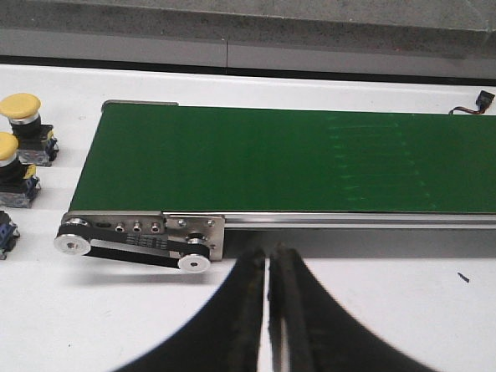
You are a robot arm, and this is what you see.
In the pointing direction, the distance still to close between the jaws and the yellow button @ (19, 104) is 32.4cm.
The sideways correction needed to align the end effector with the yellow button @ (19, 104) is 24.4cm to the left.
